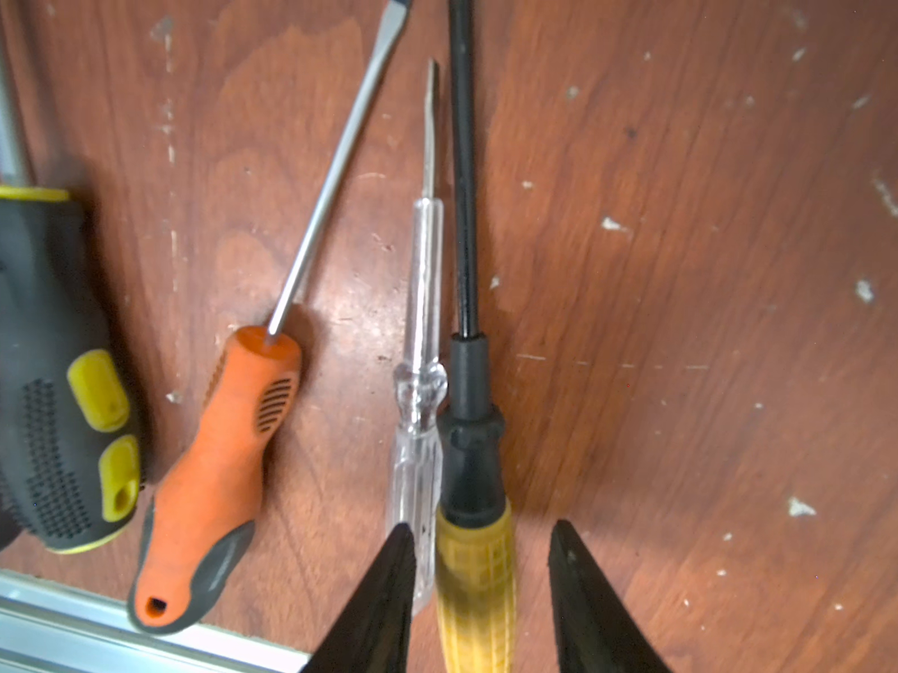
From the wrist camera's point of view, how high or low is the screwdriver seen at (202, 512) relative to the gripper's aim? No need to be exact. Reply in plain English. Approximately 9 mm up.
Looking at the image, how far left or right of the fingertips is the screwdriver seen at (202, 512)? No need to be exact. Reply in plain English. Approximately 67 mm left.
